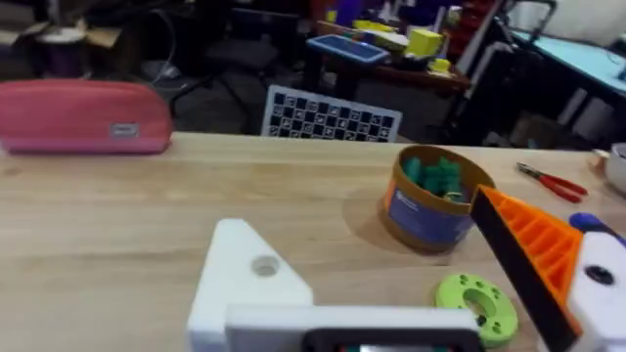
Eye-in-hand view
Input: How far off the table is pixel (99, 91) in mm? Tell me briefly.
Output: It's 98mm up.
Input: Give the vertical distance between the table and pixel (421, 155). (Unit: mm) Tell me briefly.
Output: It's 86mm up.
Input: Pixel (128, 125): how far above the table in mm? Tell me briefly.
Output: It's 51mm up.
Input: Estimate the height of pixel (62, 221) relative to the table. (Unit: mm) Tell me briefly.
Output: It's 0mm up.
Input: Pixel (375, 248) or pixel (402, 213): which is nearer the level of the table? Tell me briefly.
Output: It's pixel (375, 248).
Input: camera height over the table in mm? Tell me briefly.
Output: It's 336mm up.
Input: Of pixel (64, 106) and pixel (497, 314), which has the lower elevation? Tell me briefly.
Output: Pixel (497, 314) is lower.
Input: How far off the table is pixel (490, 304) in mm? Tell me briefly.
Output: It's 16mm up.
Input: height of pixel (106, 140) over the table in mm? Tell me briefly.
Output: Its height is 30mm.
